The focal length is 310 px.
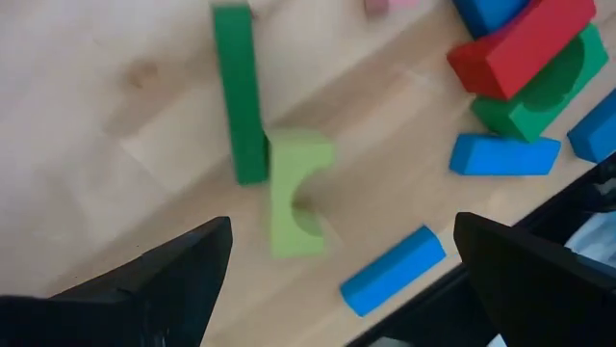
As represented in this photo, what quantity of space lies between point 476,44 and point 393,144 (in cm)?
6.6

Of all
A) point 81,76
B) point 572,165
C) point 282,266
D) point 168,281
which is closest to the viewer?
point 168,281

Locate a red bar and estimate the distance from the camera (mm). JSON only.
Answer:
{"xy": [521, 43], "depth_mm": 147}

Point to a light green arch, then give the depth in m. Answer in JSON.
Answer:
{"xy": [291, 191], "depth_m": 0.147}

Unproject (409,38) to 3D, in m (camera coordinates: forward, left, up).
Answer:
(0.161, -0.052, 0.072)

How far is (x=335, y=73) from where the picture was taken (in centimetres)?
15.9

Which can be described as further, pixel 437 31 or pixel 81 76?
pixel 437 31

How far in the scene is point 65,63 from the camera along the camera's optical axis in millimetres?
127

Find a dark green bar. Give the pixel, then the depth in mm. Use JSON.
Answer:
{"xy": [239, 92], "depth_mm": 126}

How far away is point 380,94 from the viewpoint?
171mm

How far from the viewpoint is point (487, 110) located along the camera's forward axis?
178 millimetres

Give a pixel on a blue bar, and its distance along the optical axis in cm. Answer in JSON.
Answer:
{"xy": [394, 270], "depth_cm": 21.0}

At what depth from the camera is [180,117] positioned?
147mm

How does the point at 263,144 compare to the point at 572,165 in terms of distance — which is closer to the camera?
the point at 263,144

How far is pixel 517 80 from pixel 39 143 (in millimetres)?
226

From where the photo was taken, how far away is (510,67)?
151 mm

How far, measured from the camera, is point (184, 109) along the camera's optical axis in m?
0.15

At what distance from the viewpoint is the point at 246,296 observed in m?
0.20

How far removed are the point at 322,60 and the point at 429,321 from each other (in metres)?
0.23

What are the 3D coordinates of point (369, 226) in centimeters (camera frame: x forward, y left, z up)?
(20.7, -3.9, -3.3)

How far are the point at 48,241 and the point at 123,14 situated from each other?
4.58 inches
